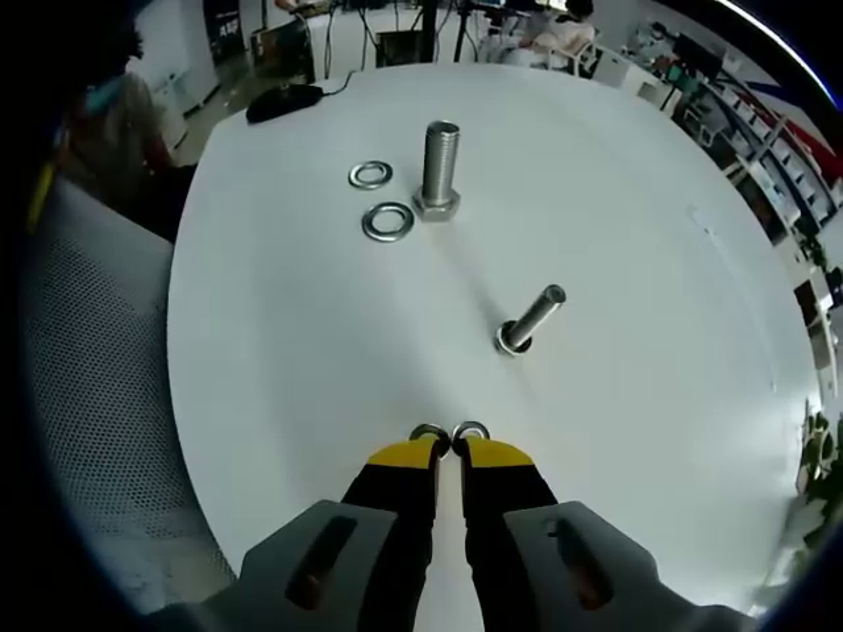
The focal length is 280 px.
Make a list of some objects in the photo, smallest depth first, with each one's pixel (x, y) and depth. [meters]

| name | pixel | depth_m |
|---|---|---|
| silver metal washer | [440, 433] | 0.131 |
| silver metal washer | [478, 428] | 0.133 |
| silver metal bolt | [513, 337] | 0.137 |
| silver metal bolt | [436, 199] | 0.172 |
| silver metal washer | [403, 211] | 0.184 |
| silver metal washer | [386, 170] | 0.203 |

